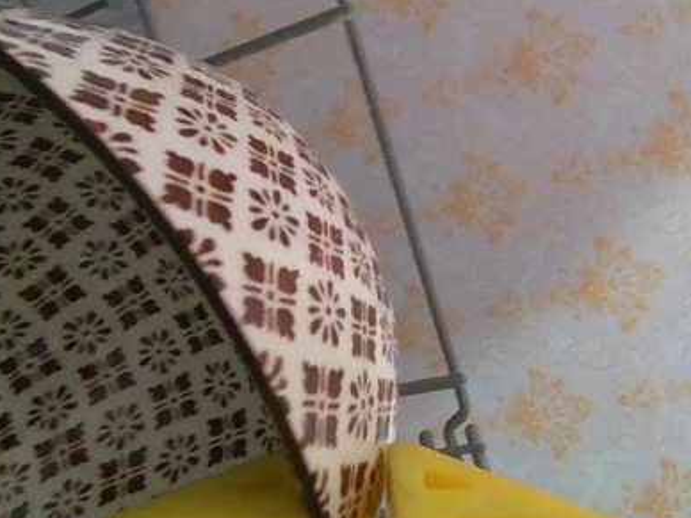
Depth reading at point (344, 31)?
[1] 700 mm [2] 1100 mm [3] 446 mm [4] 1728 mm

[3] 446 mm

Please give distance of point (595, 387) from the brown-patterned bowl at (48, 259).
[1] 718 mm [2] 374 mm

[2] 374 mm

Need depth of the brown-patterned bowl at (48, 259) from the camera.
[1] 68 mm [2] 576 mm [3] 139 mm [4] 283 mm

[3] 139 mm

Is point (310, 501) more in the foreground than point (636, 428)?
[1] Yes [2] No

[1] Yes

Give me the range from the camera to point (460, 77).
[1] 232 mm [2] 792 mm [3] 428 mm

[3] 428 mm

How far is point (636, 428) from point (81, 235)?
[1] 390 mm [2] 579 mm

[1] 390 mm

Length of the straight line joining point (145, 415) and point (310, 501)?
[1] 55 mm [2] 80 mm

[2] 80 mm

